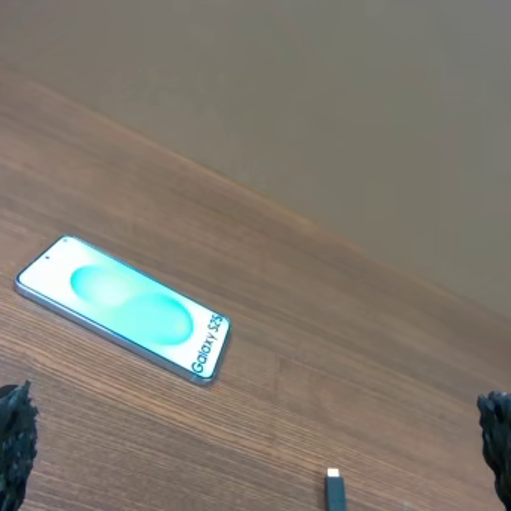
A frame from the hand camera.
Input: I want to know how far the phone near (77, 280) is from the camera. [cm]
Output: 34.2 centimeters
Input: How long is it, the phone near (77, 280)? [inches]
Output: 5.8 inches
